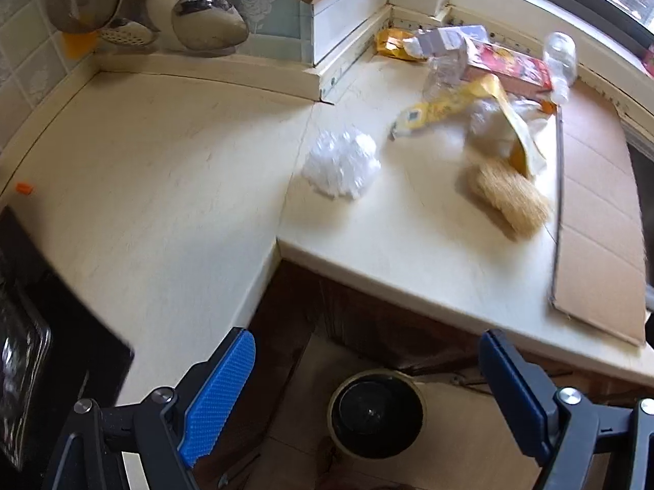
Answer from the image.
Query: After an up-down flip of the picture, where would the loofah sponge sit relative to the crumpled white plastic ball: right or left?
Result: right
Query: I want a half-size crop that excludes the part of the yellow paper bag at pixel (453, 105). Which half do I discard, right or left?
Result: right
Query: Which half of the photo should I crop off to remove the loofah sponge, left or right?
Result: right
